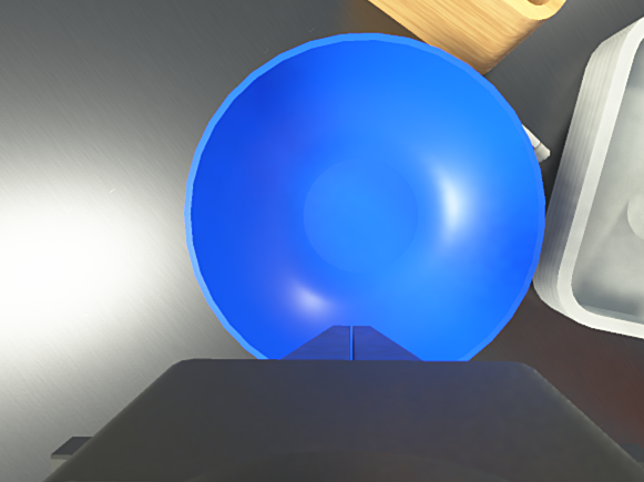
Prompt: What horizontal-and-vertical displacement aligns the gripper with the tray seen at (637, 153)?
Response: right 17.4 cm; up 8.3 cm

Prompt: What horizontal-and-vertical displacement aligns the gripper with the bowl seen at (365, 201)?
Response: right 0.8 cm; up 5.4 cm

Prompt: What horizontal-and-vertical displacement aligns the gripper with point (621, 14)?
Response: right 16.0 cm; up 16.4 cm

